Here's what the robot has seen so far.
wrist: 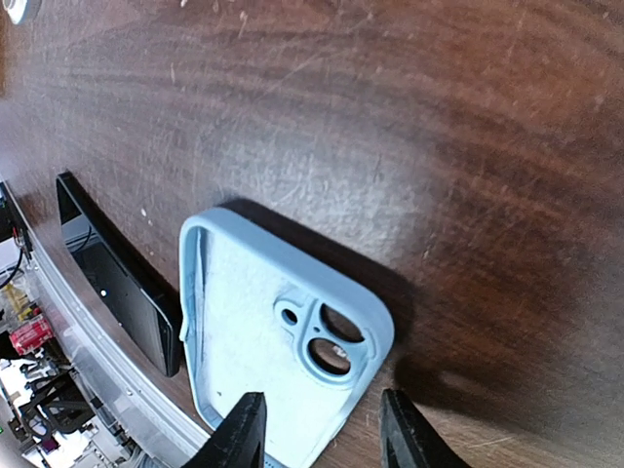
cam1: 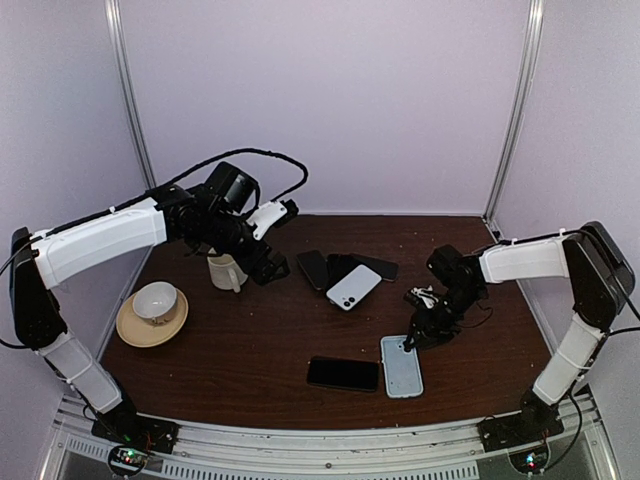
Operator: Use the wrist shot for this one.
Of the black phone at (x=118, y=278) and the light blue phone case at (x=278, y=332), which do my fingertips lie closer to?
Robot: The light blue phone case
